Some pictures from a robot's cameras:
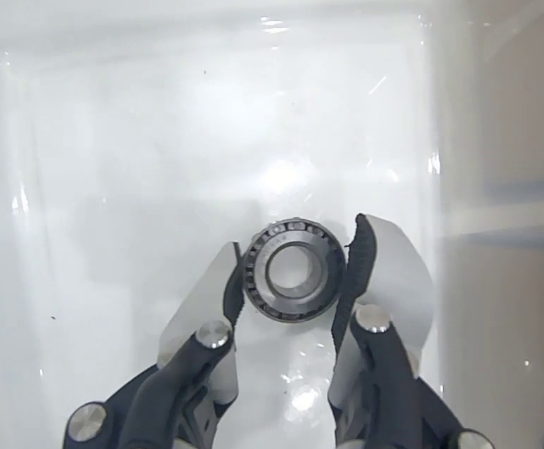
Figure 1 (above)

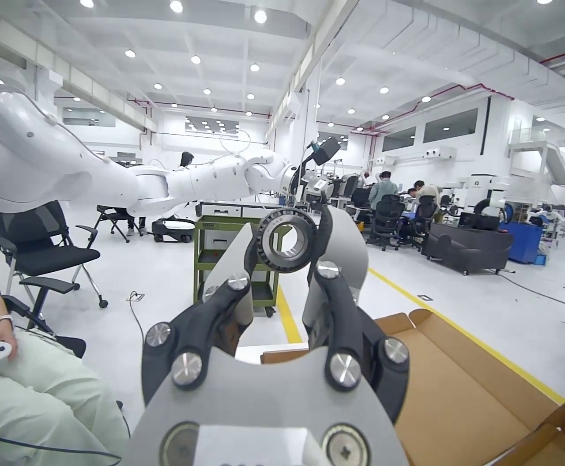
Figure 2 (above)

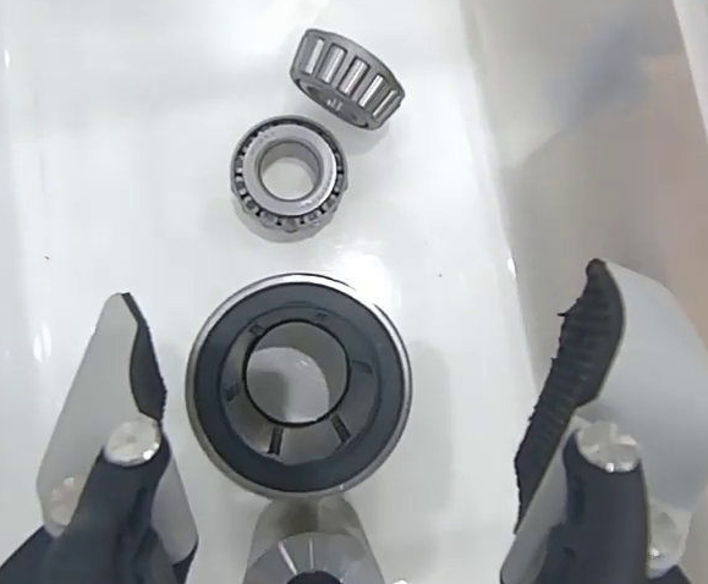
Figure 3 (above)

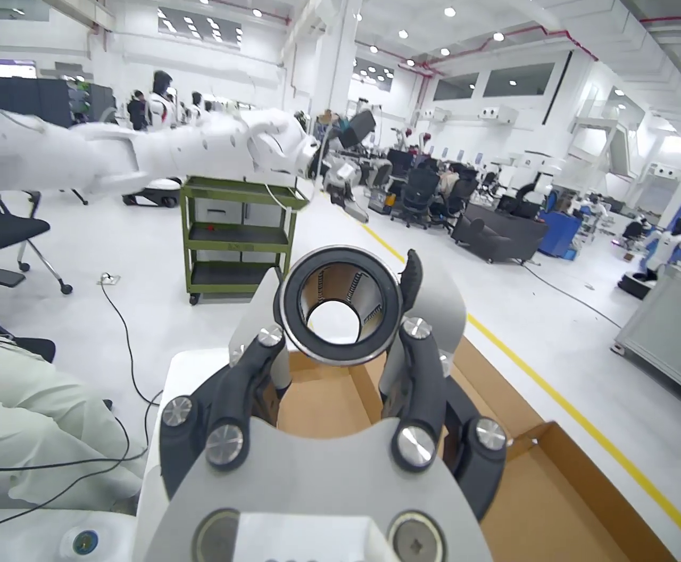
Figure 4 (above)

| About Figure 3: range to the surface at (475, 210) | 20.5 cm |
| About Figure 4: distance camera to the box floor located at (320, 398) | 57.9 cm |
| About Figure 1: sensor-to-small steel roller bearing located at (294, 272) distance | 12.4 cm |
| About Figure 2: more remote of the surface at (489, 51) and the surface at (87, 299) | the surface at (489, 51) |
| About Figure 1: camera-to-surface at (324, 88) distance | 12.9 cm |
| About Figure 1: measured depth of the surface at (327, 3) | 12.8 cm |
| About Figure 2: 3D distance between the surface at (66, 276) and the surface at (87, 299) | 56.2 cm |
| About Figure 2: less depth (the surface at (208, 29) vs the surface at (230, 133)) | the surface at (208, 29) |
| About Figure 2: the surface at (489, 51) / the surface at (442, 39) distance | 85.9 cm |
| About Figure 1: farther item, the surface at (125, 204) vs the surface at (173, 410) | the surface at (125, 204) |
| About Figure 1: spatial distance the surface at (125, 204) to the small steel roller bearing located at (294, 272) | 6.9 cm |
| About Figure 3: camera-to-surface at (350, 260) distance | 20.0 cm |
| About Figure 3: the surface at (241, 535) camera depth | 18.8 cm |
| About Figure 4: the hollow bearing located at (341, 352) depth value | 9.8 cm |
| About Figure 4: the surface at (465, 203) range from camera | 390.1 cm |
